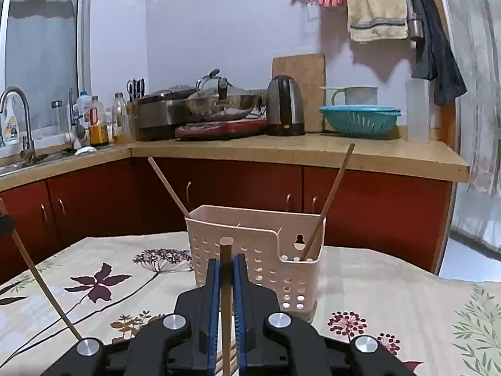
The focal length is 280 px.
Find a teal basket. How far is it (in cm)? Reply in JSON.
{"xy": [350, 121], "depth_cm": 83.8}
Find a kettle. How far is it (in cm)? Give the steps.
Position in the image: (284, 109)
Edge pixels: (266, 105), (303, 105)
Size in pixels = 303 − 266 = 37 px
Physical size ≈ 13.5 cm
Distance = focal length × physical size ÷ size in pixels = 280 × 13.5 ÷ 37 = 102.2 cm
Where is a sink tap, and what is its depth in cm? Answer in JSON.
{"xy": [29, 148], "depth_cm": 108.3}
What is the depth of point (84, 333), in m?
0.342
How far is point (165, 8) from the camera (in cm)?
149.1
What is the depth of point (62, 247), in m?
0.879
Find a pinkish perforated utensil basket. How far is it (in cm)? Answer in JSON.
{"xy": [266, 236], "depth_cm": 32.6}
